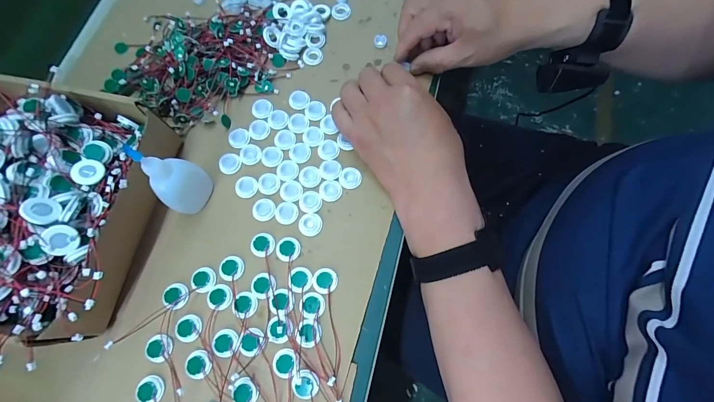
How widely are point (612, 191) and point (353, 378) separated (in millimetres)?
291

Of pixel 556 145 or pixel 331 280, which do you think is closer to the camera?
pixel 331 280

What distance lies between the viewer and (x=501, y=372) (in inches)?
8.98

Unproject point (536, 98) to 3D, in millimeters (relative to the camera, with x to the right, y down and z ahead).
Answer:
(639, -366, 1161)

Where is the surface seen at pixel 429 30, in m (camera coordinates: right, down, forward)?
(0.072, -0.171, 0.326)

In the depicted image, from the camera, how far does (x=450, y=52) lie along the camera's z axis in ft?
1.10

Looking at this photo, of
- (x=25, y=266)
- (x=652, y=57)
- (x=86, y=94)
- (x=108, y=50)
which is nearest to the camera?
(x=25, y=266)

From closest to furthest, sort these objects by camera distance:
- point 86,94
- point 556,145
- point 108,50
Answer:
point 86,94
point 108,50
point 556,145

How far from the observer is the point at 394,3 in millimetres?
402

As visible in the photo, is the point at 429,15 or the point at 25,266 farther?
the point at 429,15

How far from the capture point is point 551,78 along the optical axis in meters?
0.34

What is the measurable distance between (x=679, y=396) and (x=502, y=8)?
31.6cm

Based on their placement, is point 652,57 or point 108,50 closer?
point 652,57

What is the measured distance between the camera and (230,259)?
1.022ft

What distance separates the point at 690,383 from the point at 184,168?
0.38 meters

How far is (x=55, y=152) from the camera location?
0.27 metres

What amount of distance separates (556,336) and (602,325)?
3.6cm

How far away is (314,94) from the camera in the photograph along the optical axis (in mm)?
368

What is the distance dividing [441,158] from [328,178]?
115mm

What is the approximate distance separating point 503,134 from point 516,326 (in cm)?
33.0

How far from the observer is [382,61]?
378mm

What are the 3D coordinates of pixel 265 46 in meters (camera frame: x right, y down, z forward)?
(-0.106, -0.180, 0.380)

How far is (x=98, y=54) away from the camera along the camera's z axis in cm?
39.7
